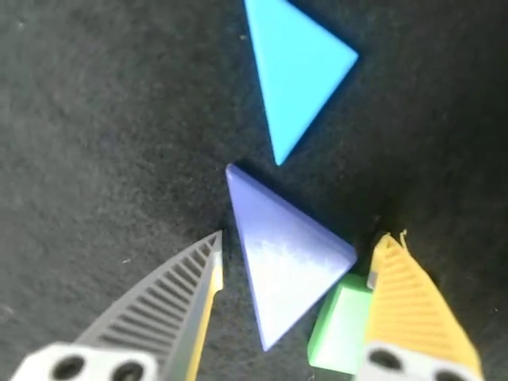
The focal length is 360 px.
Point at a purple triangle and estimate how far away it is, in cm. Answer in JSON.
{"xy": [295, 258], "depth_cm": 11.3}
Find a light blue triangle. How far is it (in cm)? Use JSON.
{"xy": [302, 61], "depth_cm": 9.6}
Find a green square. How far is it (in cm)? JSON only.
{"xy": [336, 344], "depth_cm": 12.6}
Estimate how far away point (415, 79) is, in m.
0.10
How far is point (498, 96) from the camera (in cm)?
9.7
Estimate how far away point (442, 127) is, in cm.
10.2
